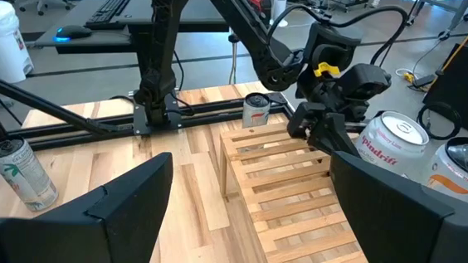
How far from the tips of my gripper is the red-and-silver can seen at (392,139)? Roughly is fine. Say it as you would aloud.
Twenty-five centimetres

